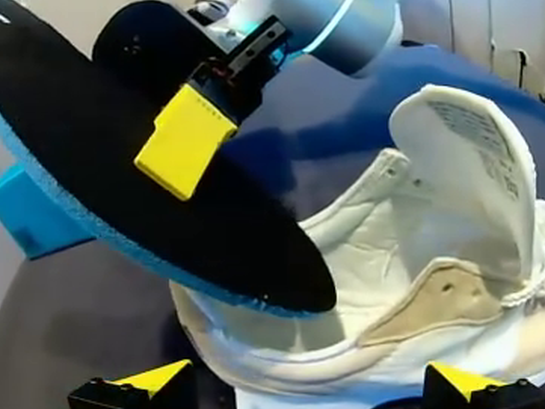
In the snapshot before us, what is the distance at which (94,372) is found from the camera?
22.7 centimetres

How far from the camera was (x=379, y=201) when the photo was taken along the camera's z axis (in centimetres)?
16.2

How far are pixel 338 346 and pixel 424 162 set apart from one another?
91mm

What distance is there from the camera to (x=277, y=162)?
1.367 feet

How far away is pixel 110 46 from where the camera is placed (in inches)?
6.27

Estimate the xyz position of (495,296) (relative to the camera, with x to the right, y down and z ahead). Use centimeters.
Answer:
(8.4, 3.3, 9.6)

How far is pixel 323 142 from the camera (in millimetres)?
432

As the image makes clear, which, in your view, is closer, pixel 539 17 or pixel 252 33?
pixel 252 33

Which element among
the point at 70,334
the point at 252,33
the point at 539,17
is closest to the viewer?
the point at 252,33

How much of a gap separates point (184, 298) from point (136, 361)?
156mm

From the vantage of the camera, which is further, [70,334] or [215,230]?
[70,334]

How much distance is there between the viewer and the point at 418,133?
0.122 m

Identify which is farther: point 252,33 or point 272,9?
point 272,9

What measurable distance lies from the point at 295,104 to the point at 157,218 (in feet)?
1.768

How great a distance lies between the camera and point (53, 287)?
344 millimetres

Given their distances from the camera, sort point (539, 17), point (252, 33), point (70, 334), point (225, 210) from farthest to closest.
point (539, 17)
point (70, 334)
point (252, 33)
point (225, 210)

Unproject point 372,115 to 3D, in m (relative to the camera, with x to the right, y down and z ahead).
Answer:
(0.151, -0.143, 0.470)

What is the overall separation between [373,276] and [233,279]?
11.7cm

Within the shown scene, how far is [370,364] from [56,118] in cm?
13.5

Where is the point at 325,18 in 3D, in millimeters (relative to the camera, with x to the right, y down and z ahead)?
(41, -165, 245)

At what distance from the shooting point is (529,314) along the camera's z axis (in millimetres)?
116

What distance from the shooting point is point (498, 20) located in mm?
1492

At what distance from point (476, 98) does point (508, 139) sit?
0.054ft
